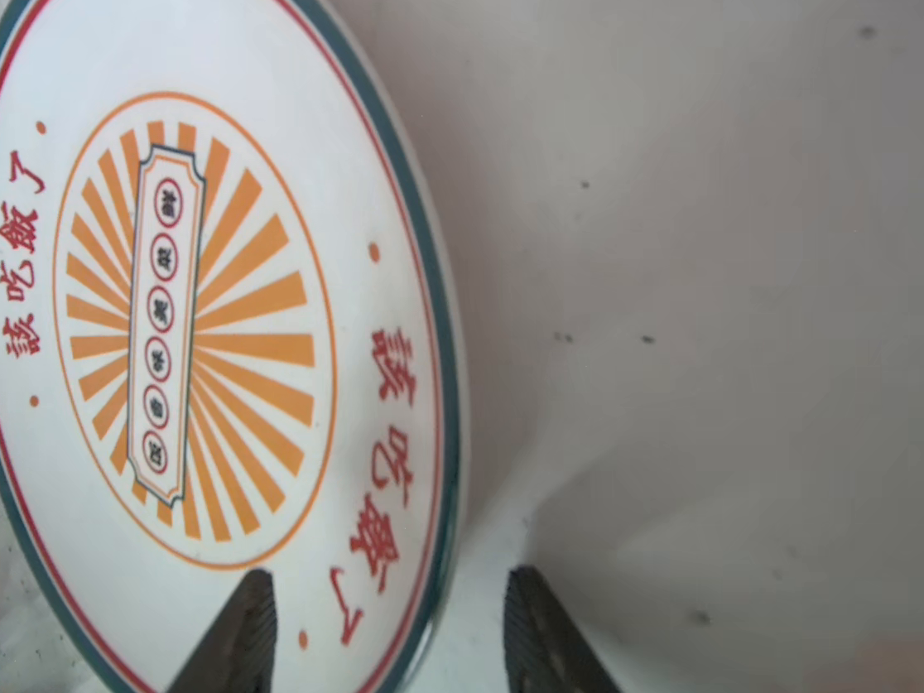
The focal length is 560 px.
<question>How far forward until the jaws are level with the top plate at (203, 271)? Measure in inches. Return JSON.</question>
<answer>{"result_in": 2.2}</answer>
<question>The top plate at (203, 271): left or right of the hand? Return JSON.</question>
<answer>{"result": "left"}</answer>
